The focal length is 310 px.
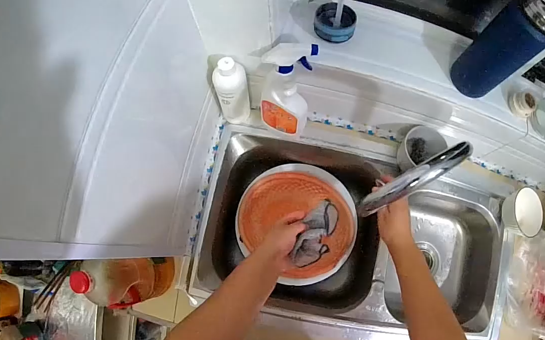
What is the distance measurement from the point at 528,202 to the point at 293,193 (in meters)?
0.621

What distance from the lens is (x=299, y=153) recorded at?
29.81 inches

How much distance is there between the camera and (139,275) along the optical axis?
1.609 ft

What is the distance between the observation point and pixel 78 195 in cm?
28.0

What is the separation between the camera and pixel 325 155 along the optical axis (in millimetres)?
760

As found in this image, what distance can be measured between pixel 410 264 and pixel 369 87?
0.335 metres

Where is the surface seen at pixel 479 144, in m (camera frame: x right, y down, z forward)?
(0.491, -0.082, 0.623)

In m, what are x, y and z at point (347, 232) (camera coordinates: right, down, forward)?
(0.188, 0.155, 0.742)

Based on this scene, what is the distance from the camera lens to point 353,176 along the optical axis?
2.510 ft

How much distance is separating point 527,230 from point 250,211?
2.402 feet

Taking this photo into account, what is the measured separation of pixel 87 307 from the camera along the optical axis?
0.631 meters

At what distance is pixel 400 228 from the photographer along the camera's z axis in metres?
0.497

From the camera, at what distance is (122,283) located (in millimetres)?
460

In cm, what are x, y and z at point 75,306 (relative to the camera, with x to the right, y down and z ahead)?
(-53.7, 32.5, 63.6)

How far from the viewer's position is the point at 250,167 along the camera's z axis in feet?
2.498
